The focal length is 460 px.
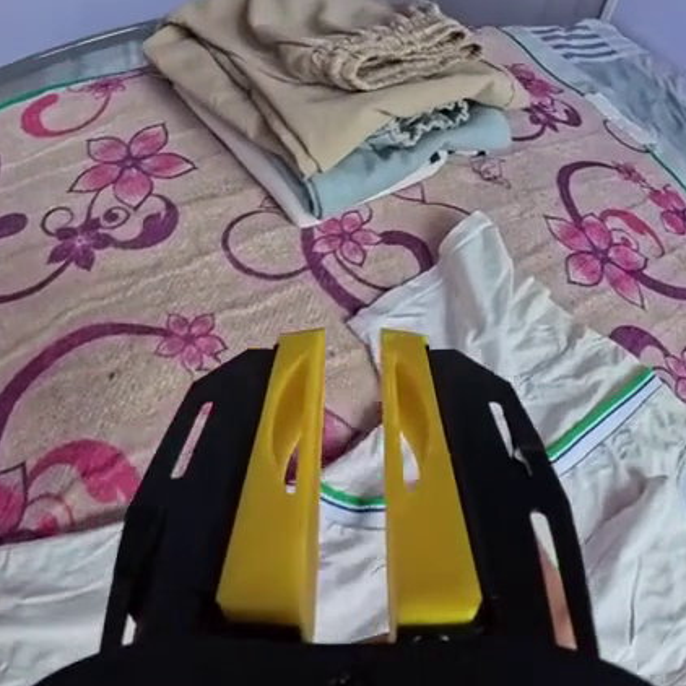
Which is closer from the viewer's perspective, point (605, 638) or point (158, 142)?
point (605, 638)

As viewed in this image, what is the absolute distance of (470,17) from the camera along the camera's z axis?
141.3 cm

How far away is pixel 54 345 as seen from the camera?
0.336 m

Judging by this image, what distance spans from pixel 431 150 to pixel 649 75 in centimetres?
86.1

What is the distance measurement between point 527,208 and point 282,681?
0.530 m

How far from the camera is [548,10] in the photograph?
1.139 m

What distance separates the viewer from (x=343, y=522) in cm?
29.6

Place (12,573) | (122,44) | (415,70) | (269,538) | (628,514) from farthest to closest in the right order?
(122,44) → (415,70) → (628,514) → (12,573) → (269,538)

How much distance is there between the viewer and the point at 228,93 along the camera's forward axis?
0.416 metres

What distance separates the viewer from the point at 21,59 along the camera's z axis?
158.3cm

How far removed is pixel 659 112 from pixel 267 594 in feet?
3.474

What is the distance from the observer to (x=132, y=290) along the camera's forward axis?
37.6 centimetres

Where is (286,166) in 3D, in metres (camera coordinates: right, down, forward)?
(-0.053, -0.166, 0.413)

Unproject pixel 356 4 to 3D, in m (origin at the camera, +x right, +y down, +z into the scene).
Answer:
(0.014, -0.390, 0.447)

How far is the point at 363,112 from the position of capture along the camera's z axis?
0.349 m

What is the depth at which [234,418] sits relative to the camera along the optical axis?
9.0 centimetres

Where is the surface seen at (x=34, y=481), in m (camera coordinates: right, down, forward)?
(-0.222, 0.100, 0.280)

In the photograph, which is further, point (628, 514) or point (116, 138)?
point (116, 138)

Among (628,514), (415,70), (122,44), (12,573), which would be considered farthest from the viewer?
(122,44)

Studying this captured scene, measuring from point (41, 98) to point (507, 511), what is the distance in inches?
28.18

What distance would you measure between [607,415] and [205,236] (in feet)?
1.315

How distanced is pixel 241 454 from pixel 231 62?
1.536 feet

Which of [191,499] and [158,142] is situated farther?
[158,142]
